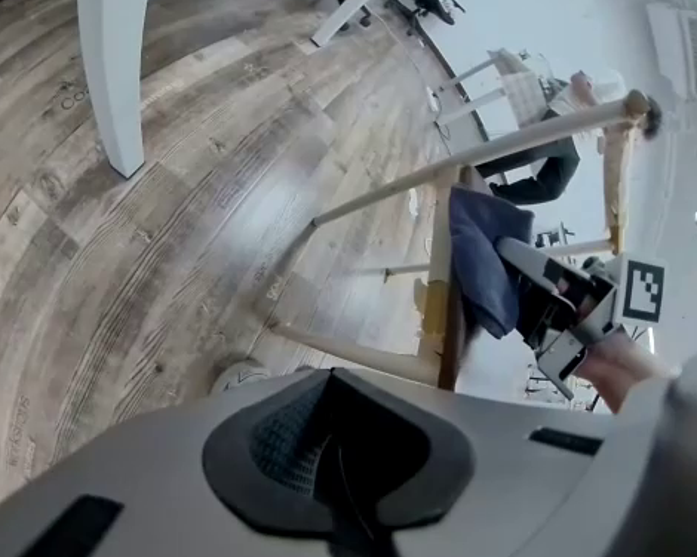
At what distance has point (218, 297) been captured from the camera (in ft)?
1.373

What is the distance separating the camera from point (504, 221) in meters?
0.218

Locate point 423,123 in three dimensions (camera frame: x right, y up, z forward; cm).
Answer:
(49.0, 96.8, 120.7)

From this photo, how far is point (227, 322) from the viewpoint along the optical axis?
1.405ft

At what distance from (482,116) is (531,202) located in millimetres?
2371

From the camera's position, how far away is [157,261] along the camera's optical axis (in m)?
0.339

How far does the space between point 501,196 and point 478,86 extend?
2266 millimetres

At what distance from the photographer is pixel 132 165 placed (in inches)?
10.86

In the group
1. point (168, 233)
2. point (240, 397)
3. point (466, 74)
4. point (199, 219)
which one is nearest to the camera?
point (240, 397)

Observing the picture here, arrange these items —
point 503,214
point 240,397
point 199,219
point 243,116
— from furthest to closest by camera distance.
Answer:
point 243,116 > point 199,219 > point 503,214 > point 240,397

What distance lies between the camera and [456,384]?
19.1 centimetres

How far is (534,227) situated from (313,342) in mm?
360

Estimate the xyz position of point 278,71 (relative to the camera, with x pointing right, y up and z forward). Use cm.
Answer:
(-21.3, 66.3, 52.9)

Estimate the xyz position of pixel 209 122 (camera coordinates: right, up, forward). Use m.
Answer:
(-0.324, 0.371, 0.401)

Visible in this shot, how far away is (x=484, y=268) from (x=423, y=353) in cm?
10.8

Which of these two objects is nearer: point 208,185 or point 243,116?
point 208,185

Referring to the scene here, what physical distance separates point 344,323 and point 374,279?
19.0cm

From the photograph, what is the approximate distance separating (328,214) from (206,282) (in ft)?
1.072

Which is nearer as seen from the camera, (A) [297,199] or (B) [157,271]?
(B) [157,271]

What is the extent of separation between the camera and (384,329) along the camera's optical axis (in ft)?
2.536

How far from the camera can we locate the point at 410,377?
0.240 metres

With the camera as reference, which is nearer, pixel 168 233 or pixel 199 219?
pixel 168 233

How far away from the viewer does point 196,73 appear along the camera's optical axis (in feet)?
1.191
